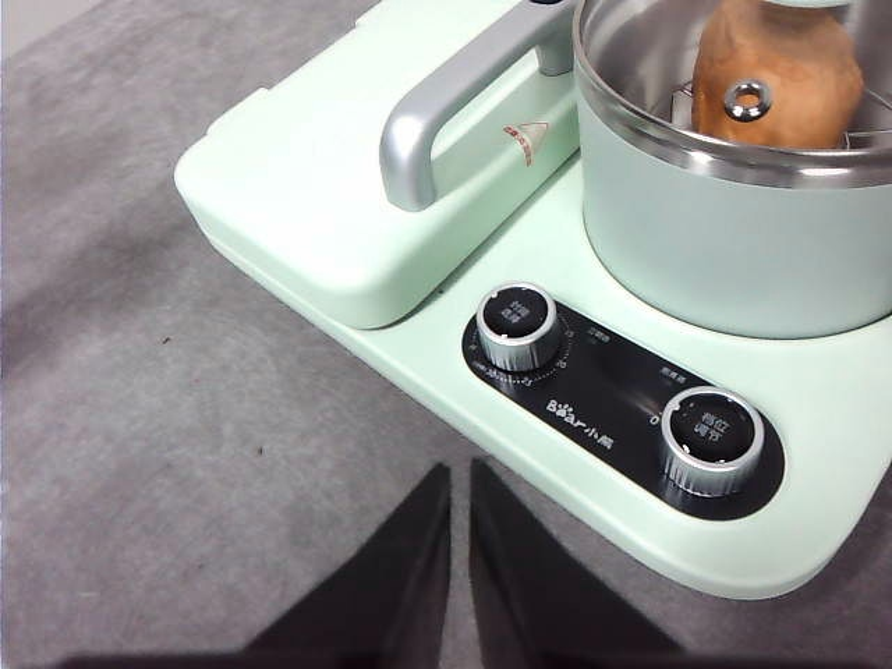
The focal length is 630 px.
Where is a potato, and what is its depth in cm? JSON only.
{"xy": [777, 71], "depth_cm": 21.9}
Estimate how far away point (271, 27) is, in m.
0.605
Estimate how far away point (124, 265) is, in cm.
44.0
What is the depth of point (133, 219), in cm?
46.9
